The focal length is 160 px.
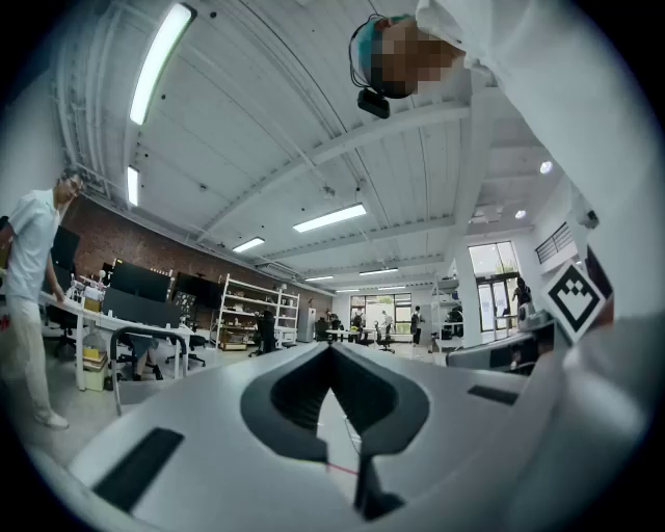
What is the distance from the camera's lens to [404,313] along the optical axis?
4789mm

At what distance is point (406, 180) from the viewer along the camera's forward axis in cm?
182.5

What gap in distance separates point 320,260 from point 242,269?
227.7cm

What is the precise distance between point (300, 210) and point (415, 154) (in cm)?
187.7

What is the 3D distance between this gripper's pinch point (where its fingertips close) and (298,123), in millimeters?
1892

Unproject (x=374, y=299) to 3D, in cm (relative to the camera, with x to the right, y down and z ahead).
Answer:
(136.8, 110.0, 507.0)

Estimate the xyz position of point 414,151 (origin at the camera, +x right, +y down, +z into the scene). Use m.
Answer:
(0.909, -1.307, 1.421)

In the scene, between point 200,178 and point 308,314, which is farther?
point 308,314

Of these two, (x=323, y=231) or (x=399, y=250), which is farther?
(x=399, y=250)

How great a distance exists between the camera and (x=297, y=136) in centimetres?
136.4

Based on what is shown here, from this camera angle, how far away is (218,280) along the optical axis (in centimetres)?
353.2

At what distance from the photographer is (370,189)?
202.1 centimetres

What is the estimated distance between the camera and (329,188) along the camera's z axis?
1.647 metres

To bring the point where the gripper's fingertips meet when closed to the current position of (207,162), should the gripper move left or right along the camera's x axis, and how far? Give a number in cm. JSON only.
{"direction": "left", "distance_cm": 167.8}

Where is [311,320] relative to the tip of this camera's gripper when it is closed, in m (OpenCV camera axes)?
(-0.722, 1.677, 4.754)

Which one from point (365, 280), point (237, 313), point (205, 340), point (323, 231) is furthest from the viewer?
point (365, 280)

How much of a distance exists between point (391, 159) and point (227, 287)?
4.349 meters

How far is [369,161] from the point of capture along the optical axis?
1.625 m

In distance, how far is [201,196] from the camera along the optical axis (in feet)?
6.811

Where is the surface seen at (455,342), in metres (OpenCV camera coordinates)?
(2.672, 1.658, 2.731)

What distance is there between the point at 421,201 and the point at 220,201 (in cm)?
329.3

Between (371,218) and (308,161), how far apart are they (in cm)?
152.9

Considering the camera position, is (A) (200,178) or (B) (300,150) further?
(A) (200,178)

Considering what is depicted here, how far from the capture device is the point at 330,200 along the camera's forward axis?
230.2cm

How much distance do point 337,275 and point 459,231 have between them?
3.293 metres

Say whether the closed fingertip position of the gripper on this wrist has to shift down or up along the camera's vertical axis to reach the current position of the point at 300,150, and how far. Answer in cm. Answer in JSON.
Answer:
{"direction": "up", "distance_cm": 117.7}

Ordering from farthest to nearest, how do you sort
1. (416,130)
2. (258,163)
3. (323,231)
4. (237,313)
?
(237,313), (323,231), (258,163), (416,130)
